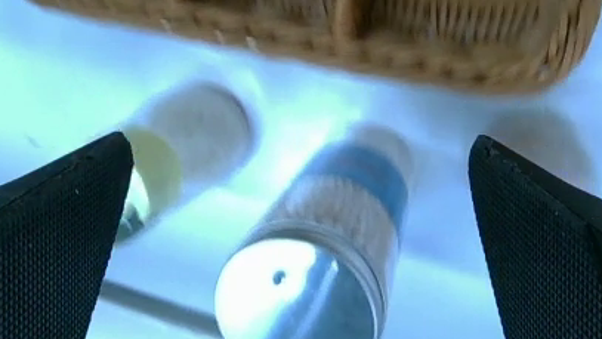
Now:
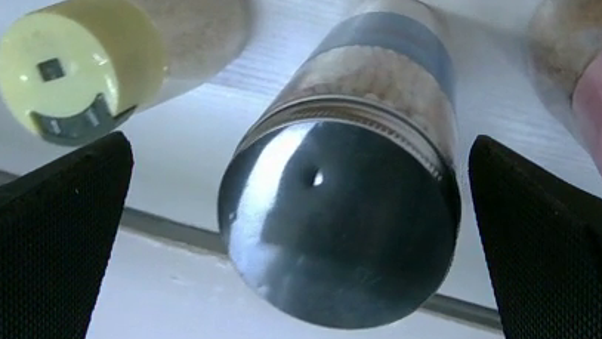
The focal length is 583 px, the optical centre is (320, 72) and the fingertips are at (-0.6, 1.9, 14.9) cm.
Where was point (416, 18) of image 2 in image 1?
[377, 147]
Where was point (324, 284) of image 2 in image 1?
out of view
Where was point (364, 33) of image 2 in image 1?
[331, 165]
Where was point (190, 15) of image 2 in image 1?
[203, 137]
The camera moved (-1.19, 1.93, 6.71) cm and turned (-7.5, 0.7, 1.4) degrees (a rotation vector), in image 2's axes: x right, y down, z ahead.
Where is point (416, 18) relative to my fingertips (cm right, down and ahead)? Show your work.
In image 1: (377, 147)
Lens distortion: small
With the camera's turn undone = (377, 147) rotated by (7.5, -0.7, -1.4) degrees = (370, 69)
Disparity in y = 69 - 18 = 51 px
Pixels from centre = 69 - 72 = -3 px
Depth = (focal length × move down - pixels from centre × move ahead) / disparity = (583 × 1.93 - (-3) × 6.71) / 51 = (1125.19 - (-20.13)) / 51 = 1145.32 / 51 = 22.5 cm
Right of the camera = (x - centre x) × depth / focal length = (416 - 320) × 22.5 / 583 = 3.7 cm
Down from the camera = (y - centre y) × depth / focal length = (18 - 72) × 22.5 / 583 = -2.1 cm
From the fingertips = (right, down, depth) - fingertips = (3.7, -2.1, 22.5) - (-0.6, 1.9, 14.9) = (4.3, -4.0, 7.6) cm
Is that point where the fingertips would close? no
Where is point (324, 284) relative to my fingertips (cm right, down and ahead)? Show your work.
In image 1: out of view, so can't triangulate
Depth by eye ≈ 13.6 cm
Right of the camera = (x - centre x) × depth / focal length = (324 - 320) × 13.6 / 583 = 0.1 cm
Down from the camera = (y - centre y) × depth / focal length = (284 - 72) × 13.6 / 583 = 4.9 cm
From the fingertips = (right, down, depth) - fingertips = (0.1, 4.9, 13.6) - (-0.6, 1.9, 14.9) = (0.7, 3.0, -1.3) cm
Is that point where the fingertips would close? maybe
